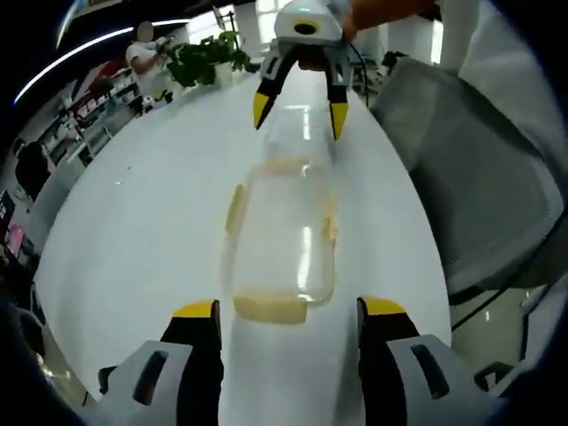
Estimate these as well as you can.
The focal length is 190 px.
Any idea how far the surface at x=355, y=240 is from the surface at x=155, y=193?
around 31.2 centimetres
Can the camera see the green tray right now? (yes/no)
no
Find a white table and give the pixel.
x=133, y=222
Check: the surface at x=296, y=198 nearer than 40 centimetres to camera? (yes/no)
yes
